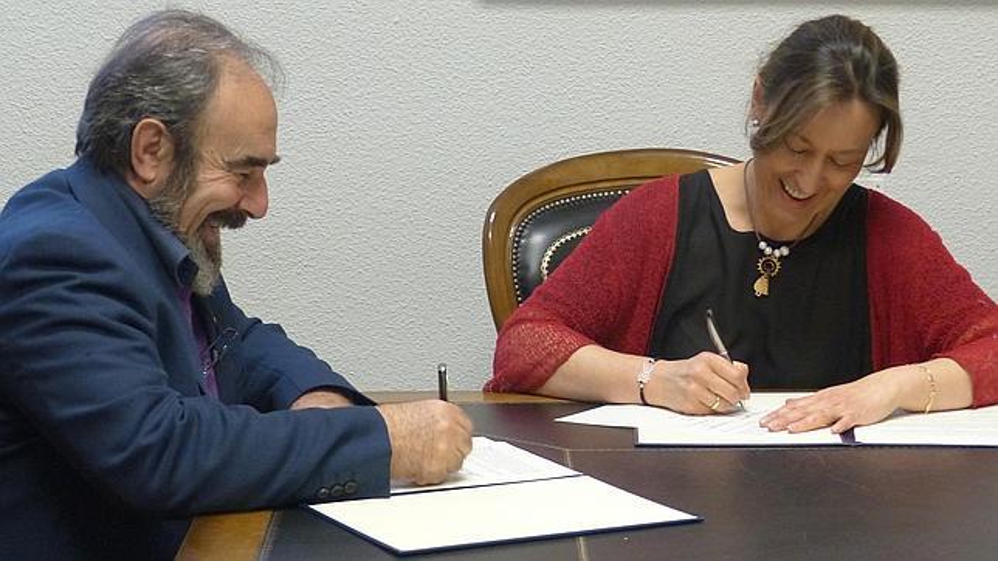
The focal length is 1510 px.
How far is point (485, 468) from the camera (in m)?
1.682
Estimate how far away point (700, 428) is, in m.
1.938
